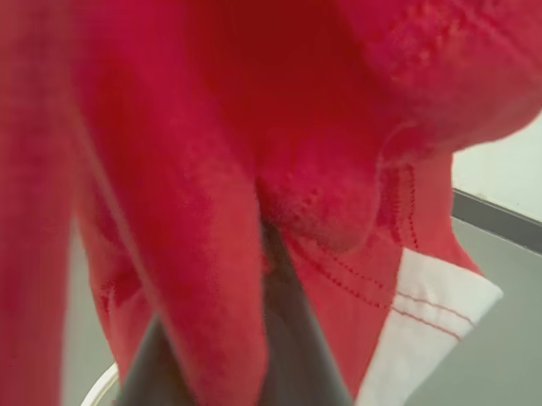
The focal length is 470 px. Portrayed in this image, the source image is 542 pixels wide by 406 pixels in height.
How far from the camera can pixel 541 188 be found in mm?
575

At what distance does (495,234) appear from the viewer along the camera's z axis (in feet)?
2.19

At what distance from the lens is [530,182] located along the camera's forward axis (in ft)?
1.91

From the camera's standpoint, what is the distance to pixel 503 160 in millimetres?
589
